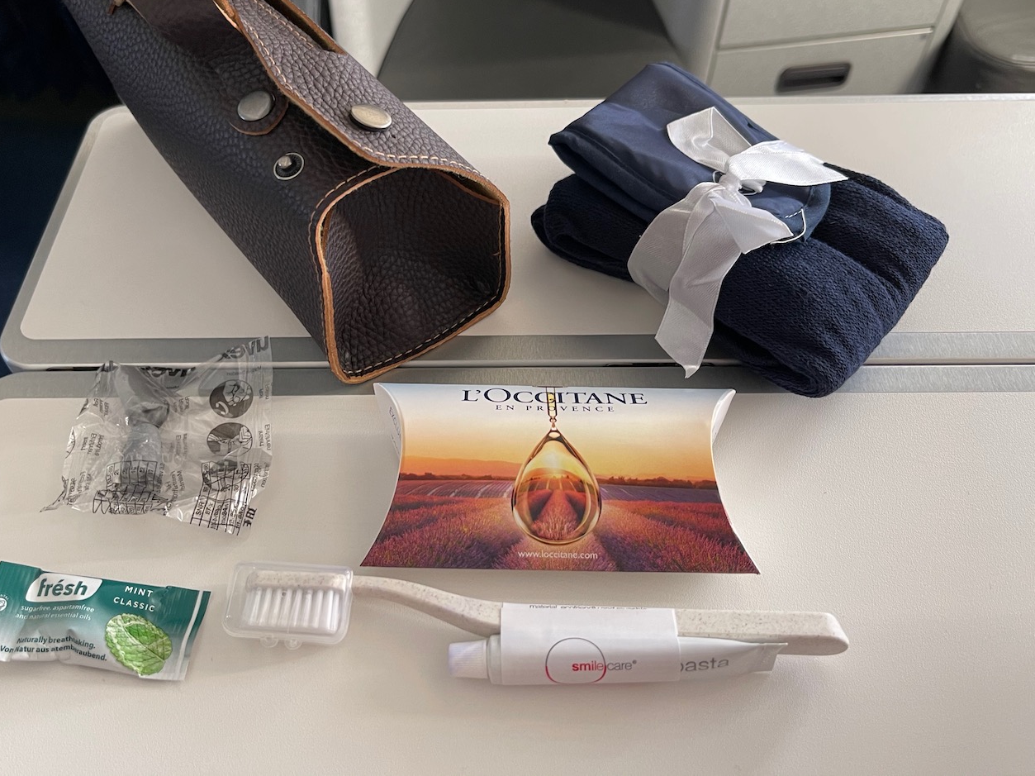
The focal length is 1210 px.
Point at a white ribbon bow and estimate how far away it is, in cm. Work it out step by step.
Pixel: (714, 227)
Edges: (660, 344), (766, 140)
Size in the image = √((766 - 660)² + (344 - 140)²) = 230 px
True size ≈ 7.1 cm
Depth = focal length × true size / size in the image = 1210 × 7.1 / 230 = 37.4 cm
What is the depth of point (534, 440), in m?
0.348
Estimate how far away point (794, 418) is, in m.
0.367
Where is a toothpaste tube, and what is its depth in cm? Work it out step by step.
Pixel: (605, 672)
Edges: (449, 664), (776, 654)
Size in the image = √((776 - 449)² + (664 - 654)²) = 327 px
True size ≈ 8.4 cm
Depth = focal length × true size / size in the image = 1210 × 8.4 / 327 = 31.1 cm
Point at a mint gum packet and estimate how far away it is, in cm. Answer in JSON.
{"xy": [87, 621], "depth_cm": 32.2}
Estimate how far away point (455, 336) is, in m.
0.392
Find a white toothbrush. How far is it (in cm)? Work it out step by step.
Pixel: (333, 602)
Edges: (229, 597), (843, 637)
Size in the image = √((843 - 229)² + (637 - 597)²) = 615 px
True size ≈ 16.2 cm
Depth = focal length × true size / size in the image = 1210 × 16.2 / 615 = 31.9 cm
